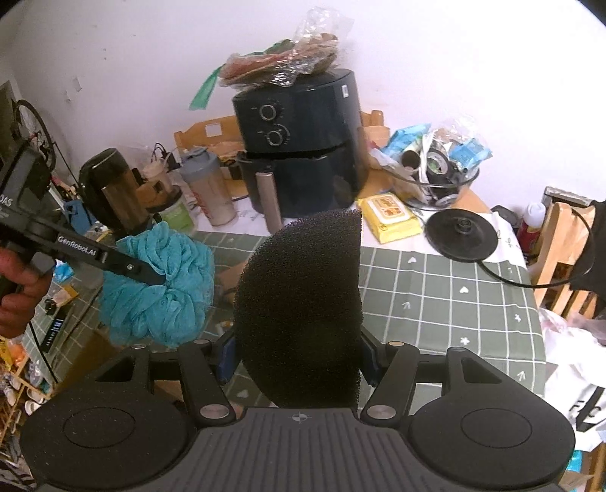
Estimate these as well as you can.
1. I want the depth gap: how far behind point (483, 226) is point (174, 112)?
49.4 cm
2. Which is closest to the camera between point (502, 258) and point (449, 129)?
point (502, 258)
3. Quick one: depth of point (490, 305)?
37.8 cm
